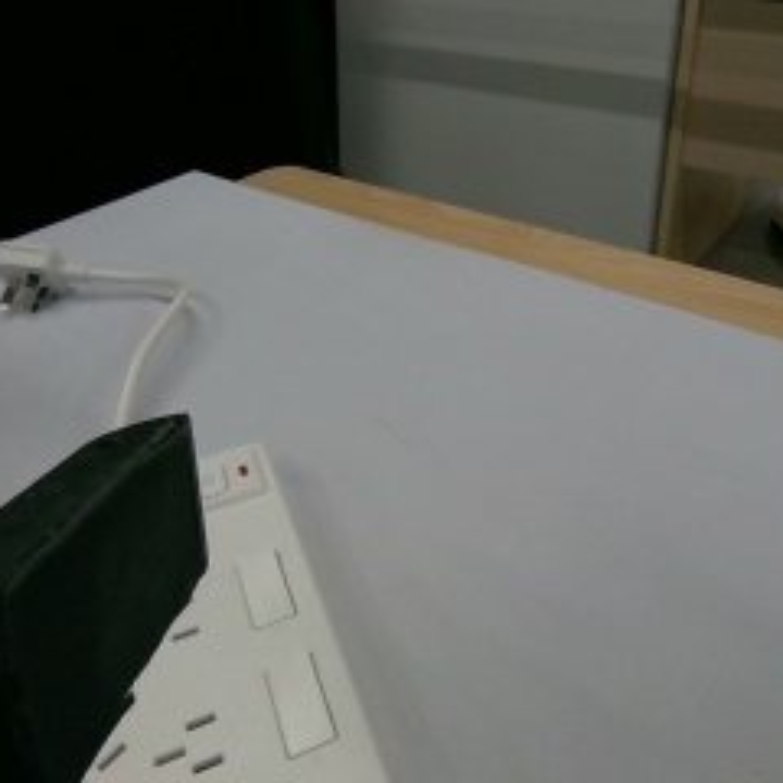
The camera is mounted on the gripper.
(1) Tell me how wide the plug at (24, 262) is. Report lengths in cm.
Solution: Approximately 3.9 centimetres.
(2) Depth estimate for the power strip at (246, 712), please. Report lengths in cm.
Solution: Maybe 19.4 centimetres.
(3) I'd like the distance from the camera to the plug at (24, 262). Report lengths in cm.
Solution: The plug at (24, 262) sits about 42.0 centimetres away.
